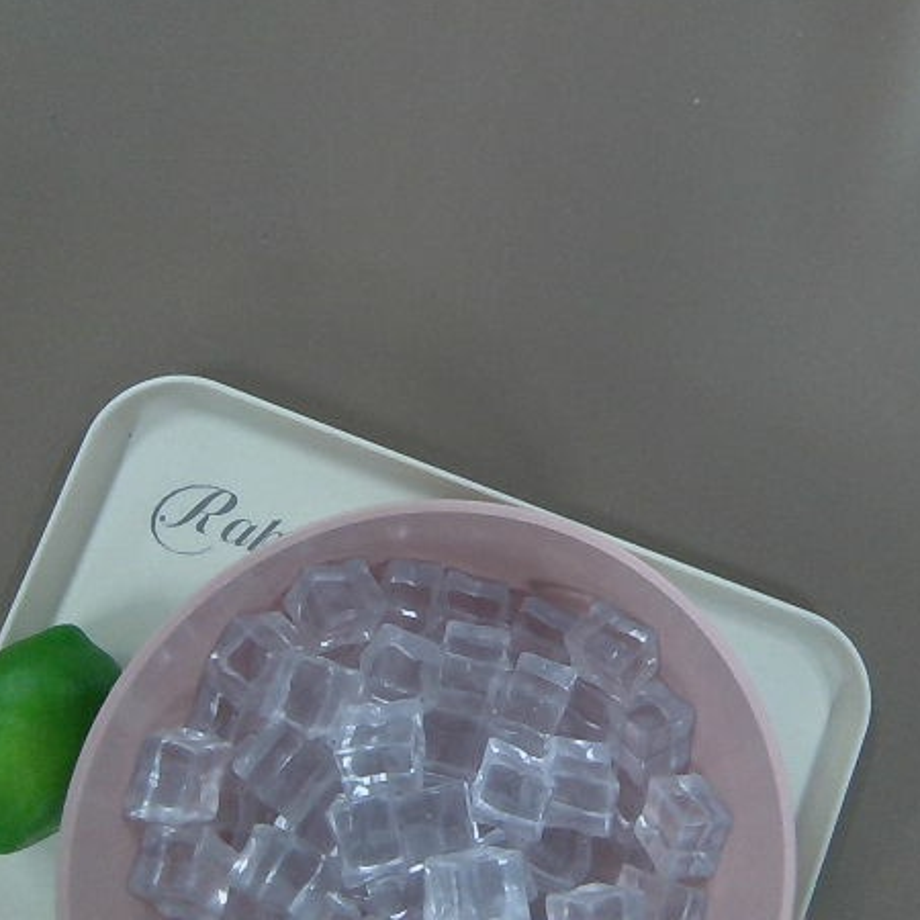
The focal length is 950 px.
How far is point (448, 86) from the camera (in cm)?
37.0
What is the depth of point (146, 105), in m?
0.358
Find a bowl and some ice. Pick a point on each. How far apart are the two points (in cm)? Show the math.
Bowl: at (530, 550), depth ≈ 29.6 cm
Ice: at (180, 765), depth ≈ 28.1 cm
Offset in the image plane ≈ 12.1 cm
Depth offset = 29.6 − 28.1 = 1.5 cm
Straight-line distance = √(offset in the image plane² + depth offset²) = √(12.1² + 1.5²) = 12.2 cm
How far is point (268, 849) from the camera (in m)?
0.289
